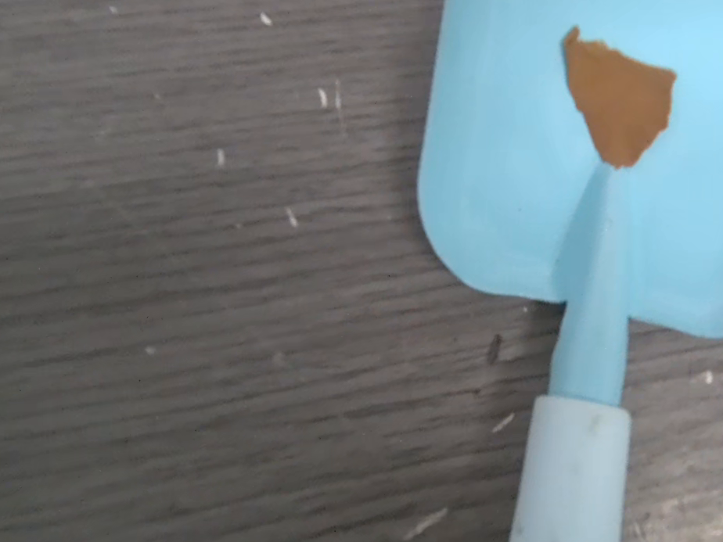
Please give distance of the spot at [237, 437] from the pale-blue hand trowel at [696, 215]. Answer: roughly 3.6 inches
What depth does the camera see the spot at [113, 497] at? Answer: roughly 4.0 inches
How much distance separates the camera from the pale-blue hand trowel at [696, 215]? Answer: roughly 3.4 inches
How far from the spot at [10, 299] is the spot at [699, 458]? Answer: roughly 4.8 inches
